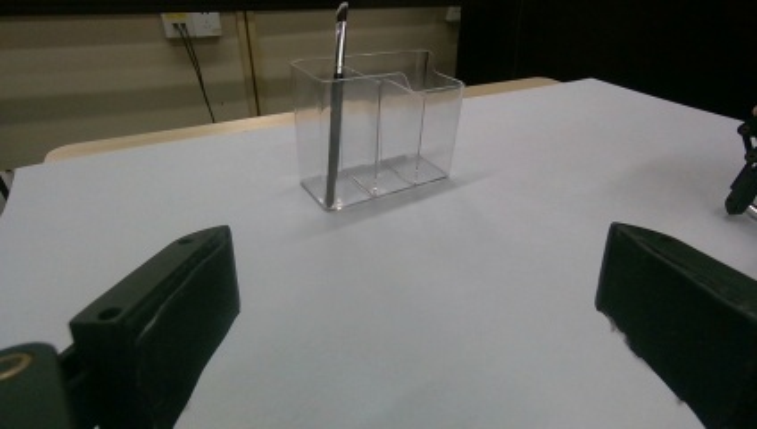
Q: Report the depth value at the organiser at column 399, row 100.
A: 28.0 cm.
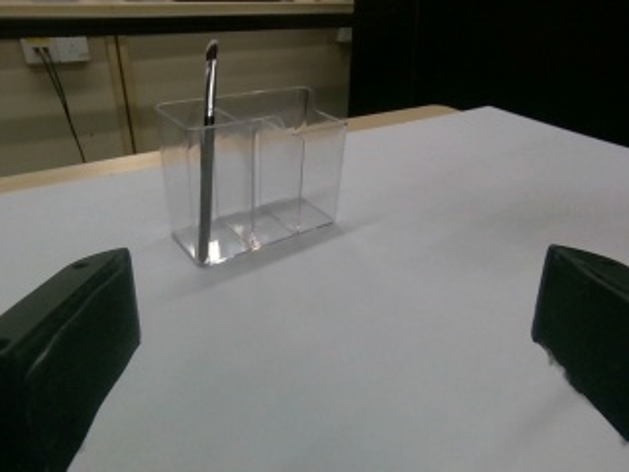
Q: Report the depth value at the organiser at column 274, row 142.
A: 28.3 cm.
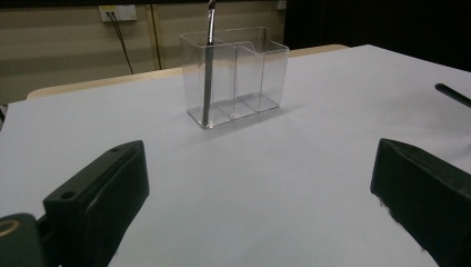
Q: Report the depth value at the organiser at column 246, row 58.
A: 27.6 cm.
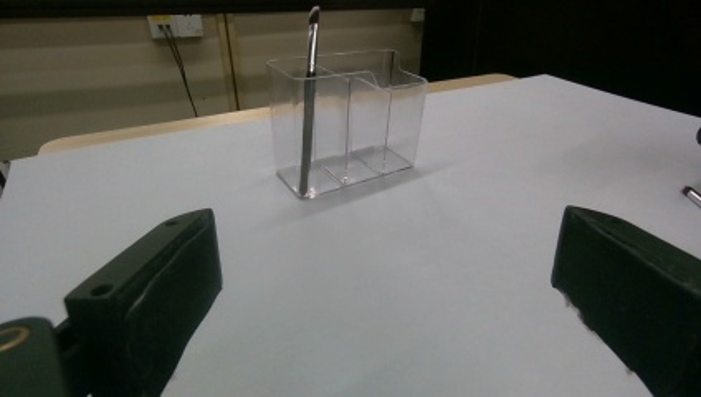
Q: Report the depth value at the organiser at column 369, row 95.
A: 28.0 cm.
